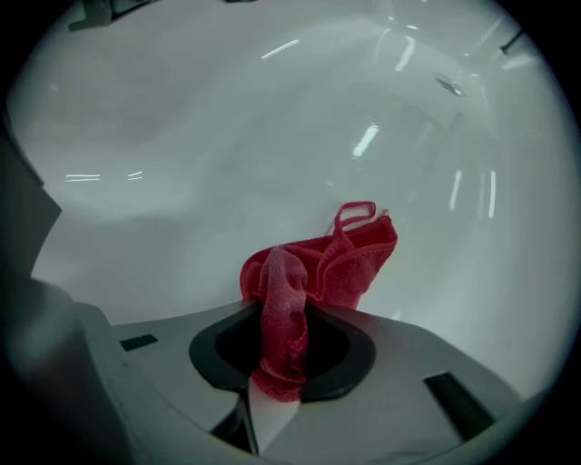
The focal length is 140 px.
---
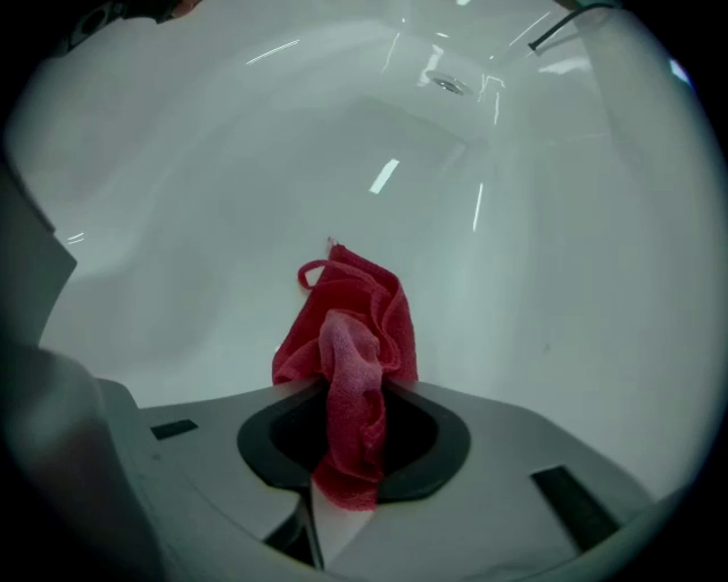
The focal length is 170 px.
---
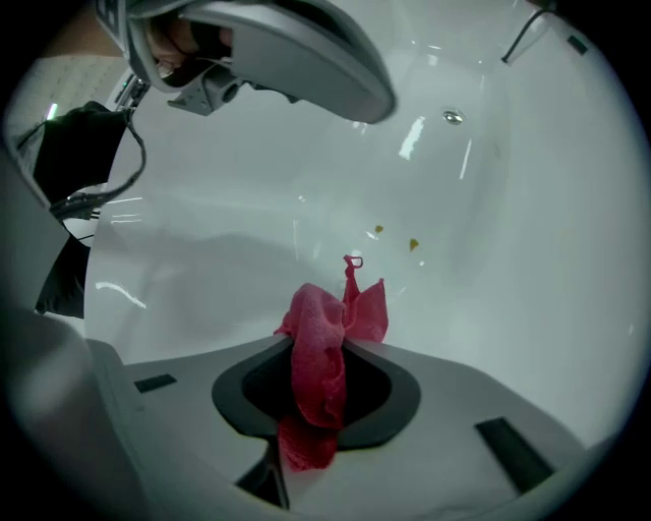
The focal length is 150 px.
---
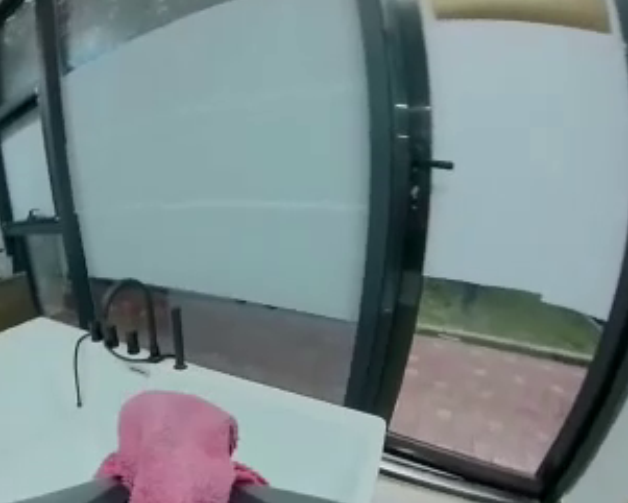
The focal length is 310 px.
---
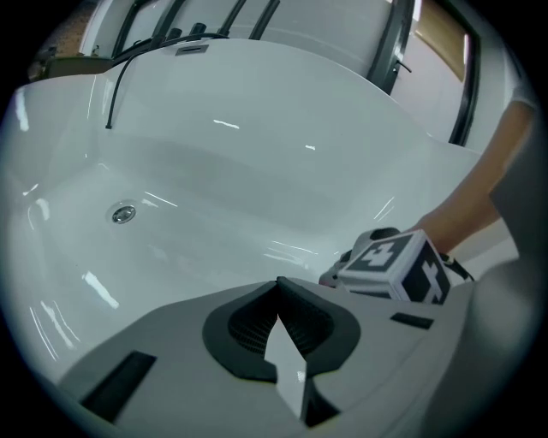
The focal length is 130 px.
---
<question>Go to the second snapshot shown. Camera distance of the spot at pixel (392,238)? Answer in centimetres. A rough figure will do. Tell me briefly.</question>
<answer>Its depth is about 14 cm.</answer>
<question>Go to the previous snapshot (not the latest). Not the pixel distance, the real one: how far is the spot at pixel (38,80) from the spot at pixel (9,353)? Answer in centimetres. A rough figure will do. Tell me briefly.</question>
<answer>Best guess: 144 cm.</answer>
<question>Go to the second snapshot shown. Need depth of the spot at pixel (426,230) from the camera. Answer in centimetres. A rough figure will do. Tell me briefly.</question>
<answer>About 14 cm from the camera.</answer>
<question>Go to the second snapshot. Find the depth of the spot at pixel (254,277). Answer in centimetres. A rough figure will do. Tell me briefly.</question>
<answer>The spot at pixel (254,277) sits about 12 cm away.</answer>
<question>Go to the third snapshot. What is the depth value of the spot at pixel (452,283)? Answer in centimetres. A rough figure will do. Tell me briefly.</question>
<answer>The camera is 25 cm from the spot at pixel (452,283).</answer>
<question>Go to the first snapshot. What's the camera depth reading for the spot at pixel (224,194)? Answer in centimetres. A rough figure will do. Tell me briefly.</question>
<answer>13 cm, roughly.</answer>
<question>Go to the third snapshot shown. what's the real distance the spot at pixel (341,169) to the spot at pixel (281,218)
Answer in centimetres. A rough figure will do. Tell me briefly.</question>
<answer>It comes to 21 cm.</answer>
